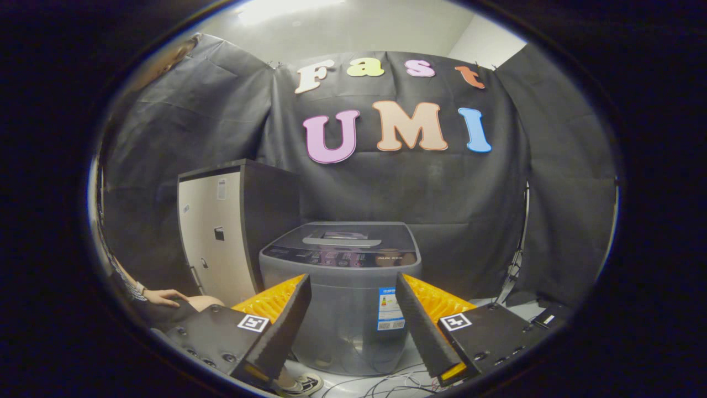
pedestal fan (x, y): no pedestal fan in view
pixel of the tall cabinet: x=221, y=232
